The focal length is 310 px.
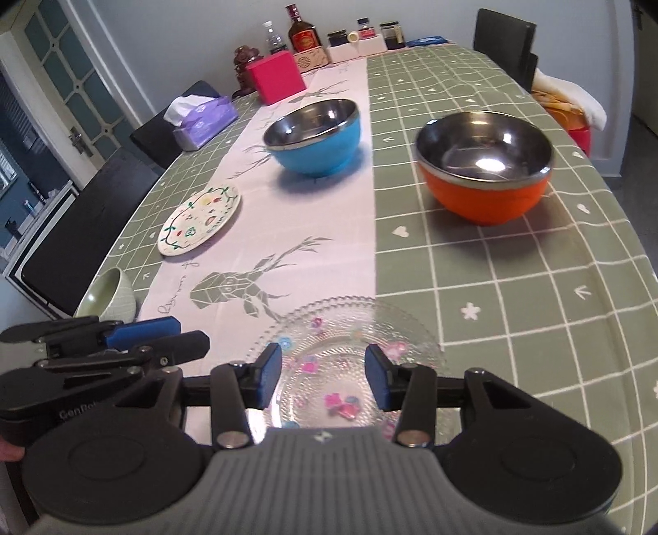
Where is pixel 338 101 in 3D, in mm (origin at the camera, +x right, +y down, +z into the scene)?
(19, -240, 373)

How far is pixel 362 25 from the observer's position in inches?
29.48

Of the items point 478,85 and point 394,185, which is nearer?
point 394,185

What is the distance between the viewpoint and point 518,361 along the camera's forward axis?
0.568 ft

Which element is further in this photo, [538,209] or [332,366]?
[538,209]

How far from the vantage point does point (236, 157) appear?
53.8 centimetres

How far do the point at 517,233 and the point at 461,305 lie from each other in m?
0.094

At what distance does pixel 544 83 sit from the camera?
607 mm

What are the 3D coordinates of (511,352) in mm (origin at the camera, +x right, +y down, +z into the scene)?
(128, 52, 179)

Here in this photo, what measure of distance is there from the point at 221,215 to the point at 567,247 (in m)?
0.408

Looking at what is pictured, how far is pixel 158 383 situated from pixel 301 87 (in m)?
0.817

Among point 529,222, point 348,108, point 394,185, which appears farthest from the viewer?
point 348,108

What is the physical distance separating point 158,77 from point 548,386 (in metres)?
1.512

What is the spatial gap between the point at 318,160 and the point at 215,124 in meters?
0.495

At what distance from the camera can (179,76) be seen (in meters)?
0.976

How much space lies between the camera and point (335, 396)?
20.4 centimetres

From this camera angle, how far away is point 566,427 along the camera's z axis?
1.91 inches

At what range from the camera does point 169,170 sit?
0.651 metres

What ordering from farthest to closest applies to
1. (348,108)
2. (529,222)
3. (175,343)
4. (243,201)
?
(243,201) > (348,108) > (529,222) > (175,343)

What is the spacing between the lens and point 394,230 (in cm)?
28.6

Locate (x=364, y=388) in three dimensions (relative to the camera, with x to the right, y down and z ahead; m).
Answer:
(0.027, 0.077, 0.202)

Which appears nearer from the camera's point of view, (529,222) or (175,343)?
(175,343)

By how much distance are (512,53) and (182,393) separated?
0.740m
